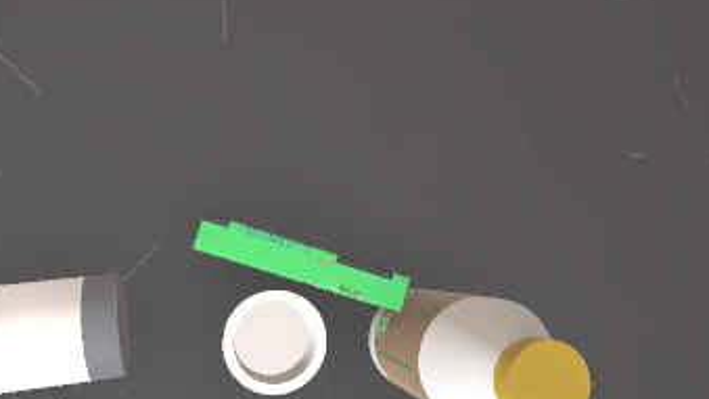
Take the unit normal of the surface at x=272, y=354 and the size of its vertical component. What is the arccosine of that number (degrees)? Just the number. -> 0
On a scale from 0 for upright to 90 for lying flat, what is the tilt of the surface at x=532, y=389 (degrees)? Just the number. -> 90
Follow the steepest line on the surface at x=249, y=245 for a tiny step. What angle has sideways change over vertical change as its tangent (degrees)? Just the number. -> 90
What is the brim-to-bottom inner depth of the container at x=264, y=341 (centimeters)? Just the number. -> 2.6
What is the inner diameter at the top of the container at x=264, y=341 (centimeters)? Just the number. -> 4.0
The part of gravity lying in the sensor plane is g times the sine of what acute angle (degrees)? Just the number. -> 12
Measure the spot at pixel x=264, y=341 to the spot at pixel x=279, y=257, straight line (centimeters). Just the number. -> 7.3
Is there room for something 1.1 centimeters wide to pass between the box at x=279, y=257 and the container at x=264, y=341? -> no
